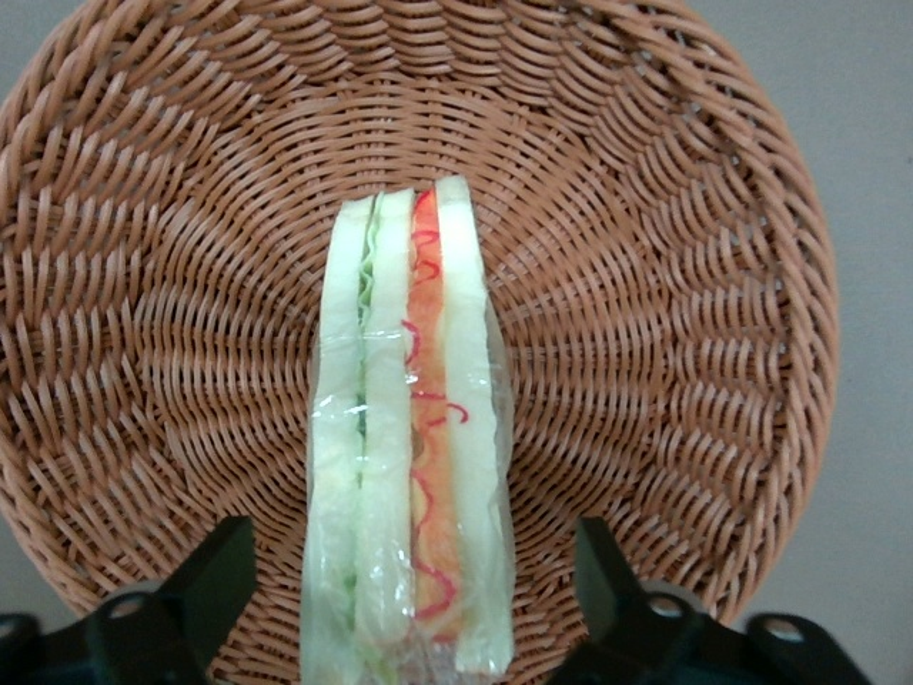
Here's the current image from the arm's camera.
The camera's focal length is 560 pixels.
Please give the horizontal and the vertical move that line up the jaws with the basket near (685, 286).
97 mm to the right, 68 mm up
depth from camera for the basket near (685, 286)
207 mm
